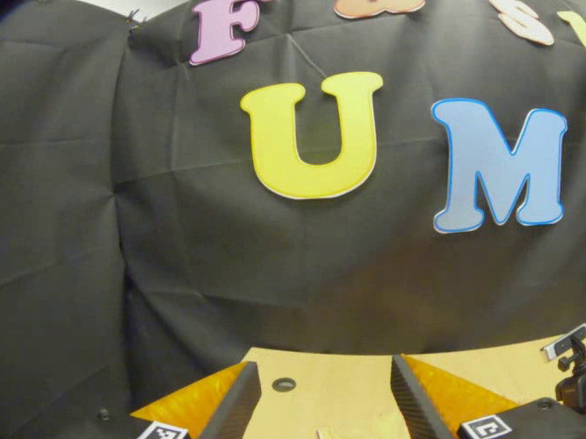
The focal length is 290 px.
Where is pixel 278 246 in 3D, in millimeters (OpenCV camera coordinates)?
(-37, 73, 673)

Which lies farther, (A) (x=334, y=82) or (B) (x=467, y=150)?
(A) (x=334, y=82)

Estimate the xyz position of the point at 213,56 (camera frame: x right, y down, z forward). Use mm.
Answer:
(-257, -570, 705)

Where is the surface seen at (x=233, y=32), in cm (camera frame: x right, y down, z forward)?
(-20.8, -68.2, 69.4)

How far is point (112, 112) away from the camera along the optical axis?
0.80 m

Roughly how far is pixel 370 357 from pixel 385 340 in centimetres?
7.6

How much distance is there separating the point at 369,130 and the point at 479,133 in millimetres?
256

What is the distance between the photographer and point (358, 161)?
0.61 m

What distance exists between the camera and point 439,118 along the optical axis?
531mm

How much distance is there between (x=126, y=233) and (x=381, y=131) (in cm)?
80.9

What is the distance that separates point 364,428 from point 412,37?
103.0cm

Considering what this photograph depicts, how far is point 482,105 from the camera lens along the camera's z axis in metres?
0.48

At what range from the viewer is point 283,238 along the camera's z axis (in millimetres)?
668

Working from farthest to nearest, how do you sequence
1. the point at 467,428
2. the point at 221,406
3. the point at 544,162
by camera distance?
the point at 544,162 > the point at 221,406 > the point at 467,428

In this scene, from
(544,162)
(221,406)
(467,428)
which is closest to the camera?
(467,428)

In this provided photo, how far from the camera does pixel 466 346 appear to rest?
0.57m

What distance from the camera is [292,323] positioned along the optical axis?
684mm

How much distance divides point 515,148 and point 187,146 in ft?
2.71

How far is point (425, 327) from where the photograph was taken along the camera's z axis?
0.60 metres

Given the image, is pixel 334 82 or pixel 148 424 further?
pixel 334 82

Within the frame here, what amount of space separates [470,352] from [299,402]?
0.48 meters

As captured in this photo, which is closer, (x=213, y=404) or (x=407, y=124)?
(x=213, y=404)

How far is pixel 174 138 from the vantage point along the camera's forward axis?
737mm
